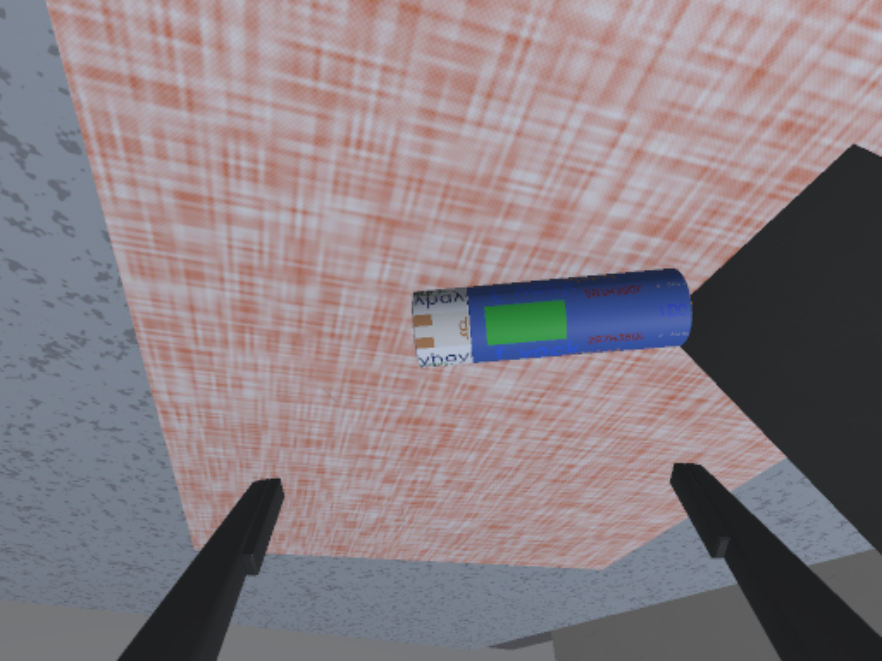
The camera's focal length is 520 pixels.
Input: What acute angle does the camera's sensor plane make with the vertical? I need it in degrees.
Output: 41
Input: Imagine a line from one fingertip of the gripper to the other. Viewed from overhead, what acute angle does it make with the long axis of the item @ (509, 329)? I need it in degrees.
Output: 4
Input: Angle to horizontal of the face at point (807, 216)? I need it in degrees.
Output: 55
